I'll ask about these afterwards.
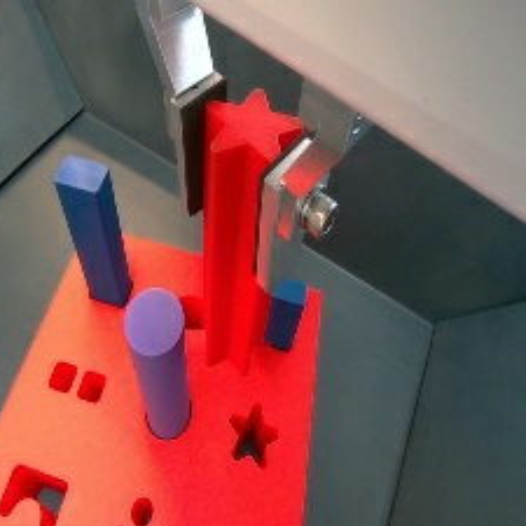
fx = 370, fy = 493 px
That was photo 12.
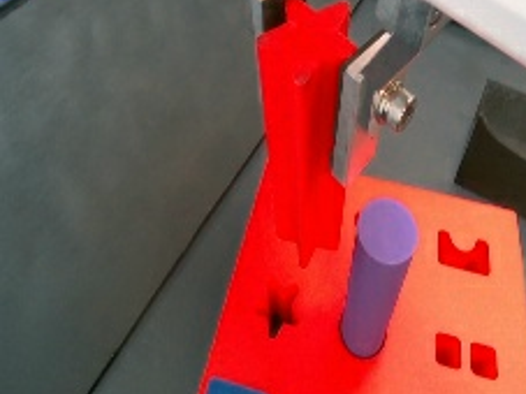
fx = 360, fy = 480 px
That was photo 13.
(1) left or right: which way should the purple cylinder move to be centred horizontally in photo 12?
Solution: right
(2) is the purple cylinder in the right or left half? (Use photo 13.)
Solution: right
